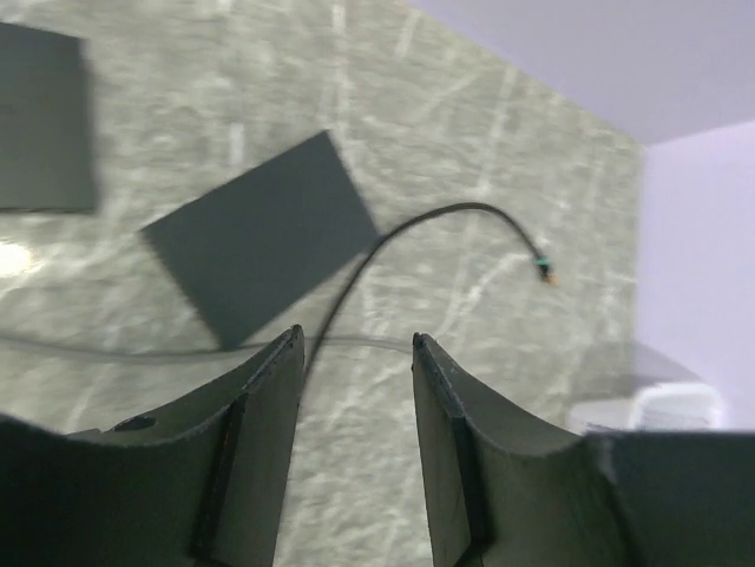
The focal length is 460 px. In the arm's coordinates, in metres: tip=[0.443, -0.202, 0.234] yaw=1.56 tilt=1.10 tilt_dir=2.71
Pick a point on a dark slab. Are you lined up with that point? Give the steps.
Dark slab: at (248, 248)
Where the gripper would land if lowered vertically: (175, 326)
Error right in the picture ≈ 0.039 m
Error up in the picture ≈ 0.055 m
Picture right, in the arm's axes = (cos(yaw), sin(yaw)) = (cos(1.56), sin(1.56)) = (0.011, 1.000)
Picture up, in the arm's axes = (-sin(yaw), cos(yaw)) = (-1.000, 0.011)
Move = error right × picture right + error up × picture up = 0.039 × (0.011, 1.000) + 0.055 × (-1.000, 0.011) = (-0.055, 0.040) m
Goal = tip + move = (0.443, -0.202) + (-0.055, 0.040) = (0.388, -0.162) m
Distance to move = √((-0.055)² + 0.040²) = 0.068 m
Lined up (within 0.02 m)? 0.068 ≥ 0.02, so no
